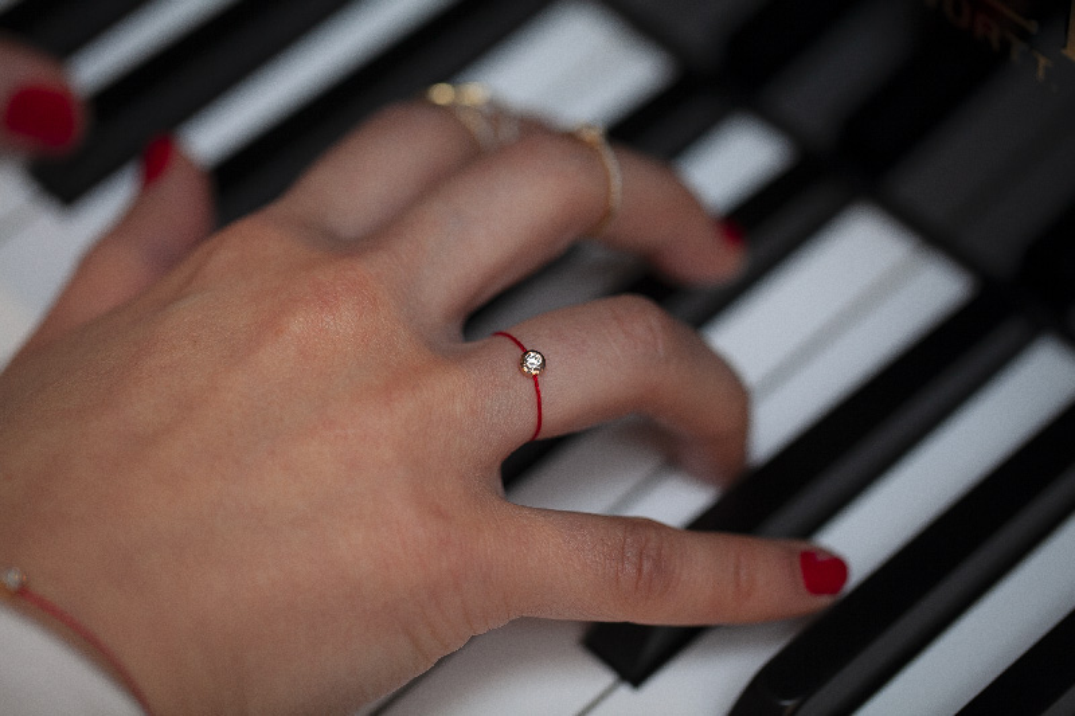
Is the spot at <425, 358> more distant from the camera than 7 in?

Yes.

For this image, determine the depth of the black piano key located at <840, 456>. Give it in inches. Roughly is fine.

About 12 in.

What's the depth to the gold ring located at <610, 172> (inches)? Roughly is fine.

About 12 in.

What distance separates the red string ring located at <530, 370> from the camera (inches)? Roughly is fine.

About 11 in.

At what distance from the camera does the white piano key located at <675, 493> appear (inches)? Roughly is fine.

About 12 in.

